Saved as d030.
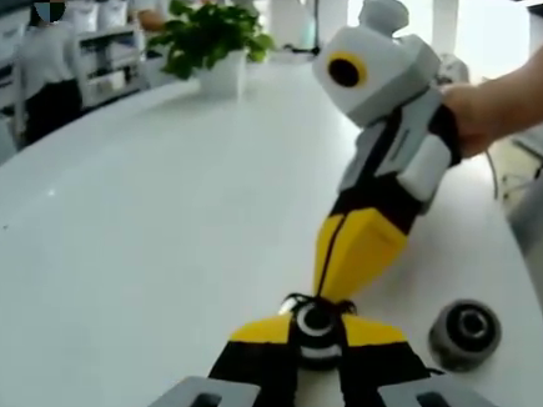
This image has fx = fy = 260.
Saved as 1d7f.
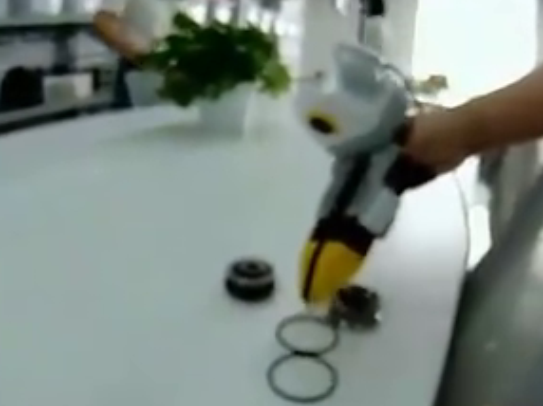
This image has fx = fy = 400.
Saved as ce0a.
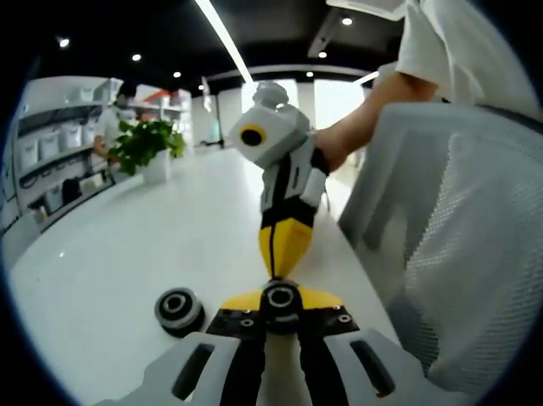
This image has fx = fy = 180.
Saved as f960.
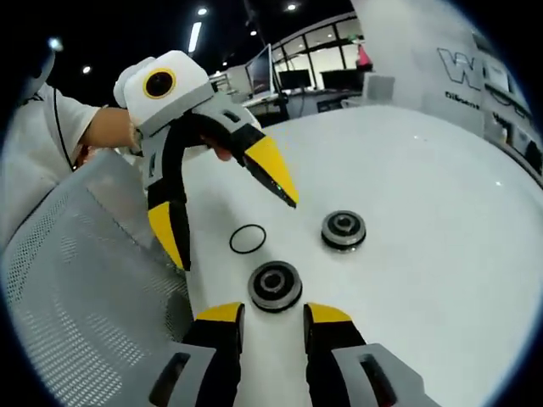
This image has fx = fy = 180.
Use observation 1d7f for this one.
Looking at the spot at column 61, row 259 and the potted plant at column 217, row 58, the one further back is the potted plant at column 217, row 58.
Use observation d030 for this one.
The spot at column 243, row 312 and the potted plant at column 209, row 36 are 0.667 m apart.
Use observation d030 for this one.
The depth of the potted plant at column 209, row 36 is 0.577 m.
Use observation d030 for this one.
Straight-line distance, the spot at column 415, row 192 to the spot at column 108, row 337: 0.198 m.
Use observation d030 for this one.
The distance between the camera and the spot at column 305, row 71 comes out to 1.119 m.
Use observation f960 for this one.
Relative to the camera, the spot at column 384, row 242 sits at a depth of 0.152 m.
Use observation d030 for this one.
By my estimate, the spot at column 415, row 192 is 0.111 m from the camera.
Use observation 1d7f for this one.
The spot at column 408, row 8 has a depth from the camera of 4.730 m.
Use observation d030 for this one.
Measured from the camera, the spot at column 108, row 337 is 0.133 m away.
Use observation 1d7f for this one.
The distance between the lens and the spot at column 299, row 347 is 0.264 m.
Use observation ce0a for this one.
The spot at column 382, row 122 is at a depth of 0.197 m.
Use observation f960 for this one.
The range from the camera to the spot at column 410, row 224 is 0.157 m.
